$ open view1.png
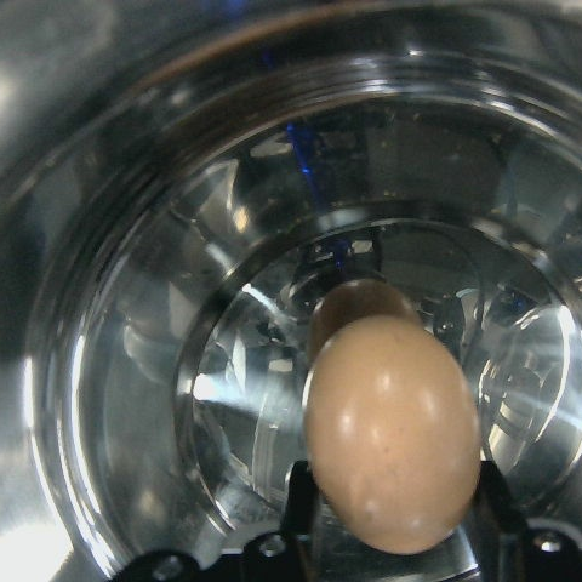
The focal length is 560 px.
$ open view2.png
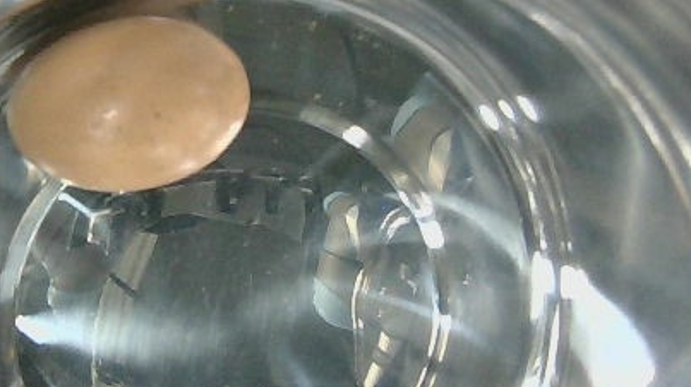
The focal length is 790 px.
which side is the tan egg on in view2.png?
left
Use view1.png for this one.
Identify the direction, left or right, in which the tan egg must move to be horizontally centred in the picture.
left
